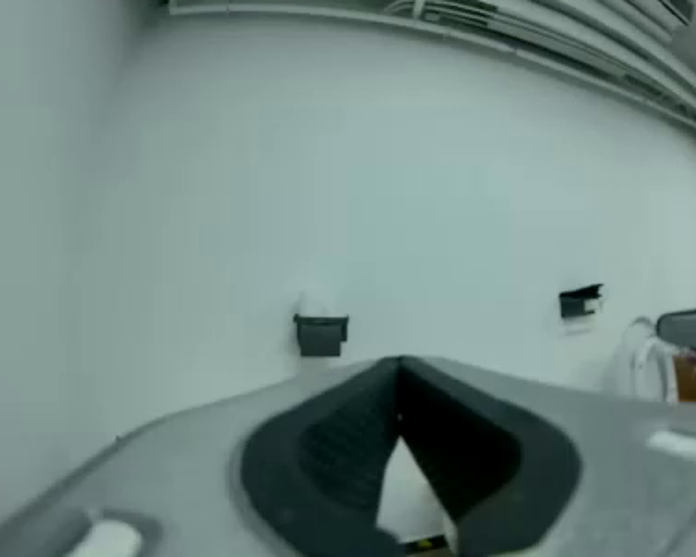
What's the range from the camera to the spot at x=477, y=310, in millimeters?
About 1201 millimeters

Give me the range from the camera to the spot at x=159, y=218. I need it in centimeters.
About 110.1 centimeters

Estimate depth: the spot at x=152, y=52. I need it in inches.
About 44.7 inches

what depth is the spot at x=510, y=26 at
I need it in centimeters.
About 112.3 centimeters

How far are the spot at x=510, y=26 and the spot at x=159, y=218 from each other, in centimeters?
About 228.2 centimeters

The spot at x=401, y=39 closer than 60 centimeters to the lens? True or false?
False

